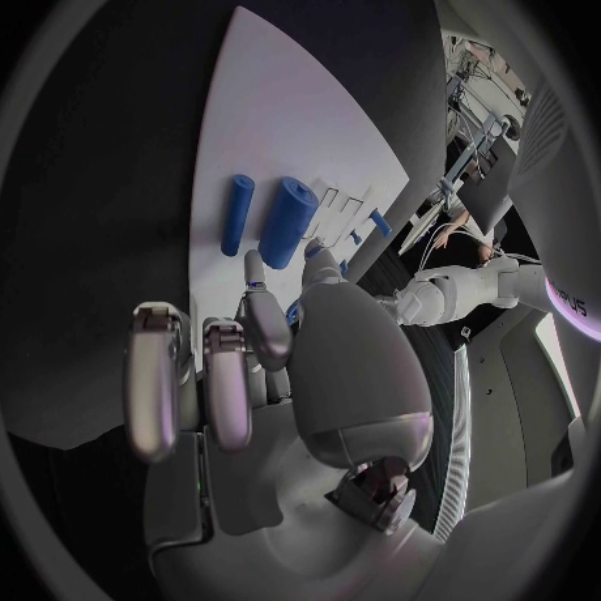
**Question:** Which of the two, the spot at pixel (308,180) or the thick blue cylinder seen at (288,220), is further from the camera?
**Answer:** The spot at pixel (308,180)

**Question:** in the picture how much farther away the spot at pixel (404,305) is than the spot at pixel (233,129)
**Answer:** About 29.5 cm

**Question:** Tell me the distance between the spot at pixel (308,180) and the thick blue cylinder seen at (288,220).
**Answer:** About 4.7 cm

**Question:** Does the spot at pixel (434,331) lie beyond 90 cm of the camera?
**Answer:** Yes

**Question:** Work out how far the spot at pixel (297,186) is from the camera's viewpoint.
**Answer:** About 12.4 cm

**Question:** Find the distance between the spot at pixel (444,311) and the camera.
**Answer:** About 34.8 cm

